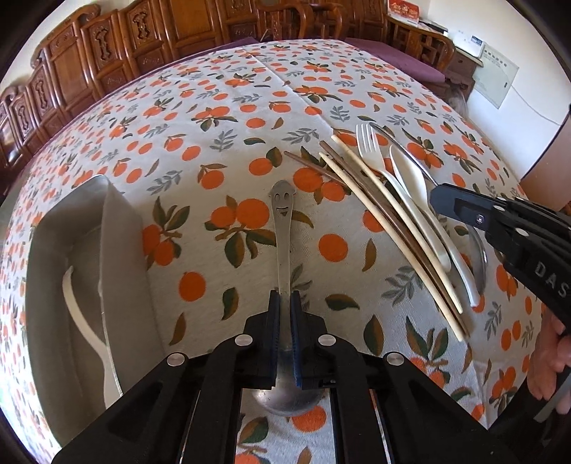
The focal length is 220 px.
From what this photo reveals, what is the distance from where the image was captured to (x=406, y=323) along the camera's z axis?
0.125m

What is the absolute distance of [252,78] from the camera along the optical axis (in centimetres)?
27.0

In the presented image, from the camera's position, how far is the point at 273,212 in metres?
0.159

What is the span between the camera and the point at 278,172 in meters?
0.178

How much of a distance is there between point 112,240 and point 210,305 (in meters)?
0.077

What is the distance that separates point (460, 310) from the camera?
114 millimetres

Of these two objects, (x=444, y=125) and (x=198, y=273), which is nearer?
(x=198, y=273)

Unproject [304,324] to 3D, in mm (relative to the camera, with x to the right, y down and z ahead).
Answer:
(8, 35, 91)

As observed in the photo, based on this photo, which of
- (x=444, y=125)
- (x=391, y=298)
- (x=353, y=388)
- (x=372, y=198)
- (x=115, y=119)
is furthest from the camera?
(x=115, y=119)

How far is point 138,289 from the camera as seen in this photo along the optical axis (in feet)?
0.393

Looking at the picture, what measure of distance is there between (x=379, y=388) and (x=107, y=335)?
0.119 metres

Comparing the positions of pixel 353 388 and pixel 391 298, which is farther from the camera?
pixel 391 298

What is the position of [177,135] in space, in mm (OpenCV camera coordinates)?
(-124, -125, 210)

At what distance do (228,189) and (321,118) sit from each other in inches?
5.34

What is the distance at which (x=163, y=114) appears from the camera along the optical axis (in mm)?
238

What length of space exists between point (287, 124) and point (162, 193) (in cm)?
14.4

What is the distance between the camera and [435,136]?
212mm

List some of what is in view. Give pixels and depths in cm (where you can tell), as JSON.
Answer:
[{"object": "smiley-face handle", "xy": [282, 214], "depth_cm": 15.7}, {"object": "white utensil", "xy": [78, 315]}, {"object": "grey metal tray", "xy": [118, 228], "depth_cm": 11.5}]
